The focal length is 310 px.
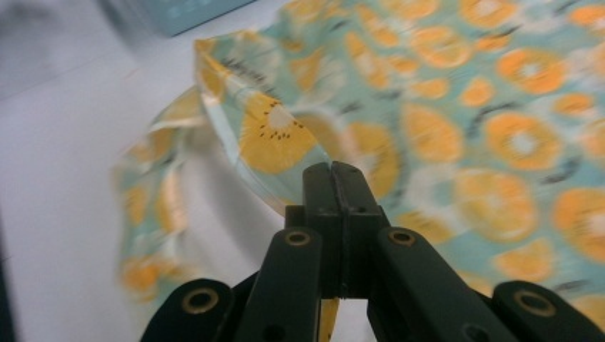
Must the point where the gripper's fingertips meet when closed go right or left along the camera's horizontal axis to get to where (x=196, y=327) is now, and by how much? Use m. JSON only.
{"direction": "left", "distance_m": 0.026}

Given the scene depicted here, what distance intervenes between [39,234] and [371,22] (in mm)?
297

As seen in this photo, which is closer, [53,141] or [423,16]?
[53,141]

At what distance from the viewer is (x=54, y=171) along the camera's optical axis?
0.22m

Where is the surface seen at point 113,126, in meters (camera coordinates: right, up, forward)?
(-0.147, 0.035, 0.240)

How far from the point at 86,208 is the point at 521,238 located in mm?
274

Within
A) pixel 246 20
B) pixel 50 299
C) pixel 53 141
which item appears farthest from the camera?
pixel 246 20

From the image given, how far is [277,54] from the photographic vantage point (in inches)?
10.12

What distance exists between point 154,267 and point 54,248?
0.225 ft

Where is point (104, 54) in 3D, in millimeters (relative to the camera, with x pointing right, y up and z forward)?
(-181, 106, 282)

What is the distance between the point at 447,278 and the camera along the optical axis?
5.8 centimetres

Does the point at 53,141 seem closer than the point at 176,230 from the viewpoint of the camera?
No

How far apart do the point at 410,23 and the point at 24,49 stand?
0.36m

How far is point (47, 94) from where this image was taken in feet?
0.85

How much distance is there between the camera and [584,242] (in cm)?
17.7

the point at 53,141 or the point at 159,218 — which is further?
the point at 53,141

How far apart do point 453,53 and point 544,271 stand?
0.580 ft

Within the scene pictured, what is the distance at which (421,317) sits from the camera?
5.0 centimetres

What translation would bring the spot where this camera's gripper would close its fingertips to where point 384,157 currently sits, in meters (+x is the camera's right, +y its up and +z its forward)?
(0.046, 0.015, 0.093)

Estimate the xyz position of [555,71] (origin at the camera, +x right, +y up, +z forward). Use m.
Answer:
(0.200, 0.078, 0.243)

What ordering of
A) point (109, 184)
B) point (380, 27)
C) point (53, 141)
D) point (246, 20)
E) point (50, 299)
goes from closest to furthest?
point (50, 299), point (109, 184), point (53, 141), point (380, 27), point (246, 20)

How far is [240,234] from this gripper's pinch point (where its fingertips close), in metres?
0.10

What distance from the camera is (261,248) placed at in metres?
0.18

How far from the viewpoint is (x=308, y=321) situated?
49mm

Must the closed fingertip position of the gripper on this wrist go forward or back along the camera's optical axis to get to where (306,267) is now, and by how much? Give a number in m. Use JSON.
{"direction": "back", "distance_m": 0.050}

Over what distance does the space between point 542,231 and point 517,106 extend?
9.8 centimetres

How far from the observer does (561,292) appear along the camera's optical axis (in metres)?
0.16
